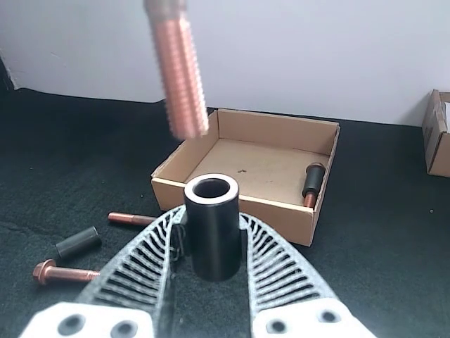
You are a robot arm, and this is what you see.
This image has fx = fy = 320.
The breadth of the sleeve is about 2.0 centimeters.
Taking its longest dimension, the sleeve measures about 4.2 centimeters.
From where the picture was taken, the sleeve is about 11.0 centimeters away.
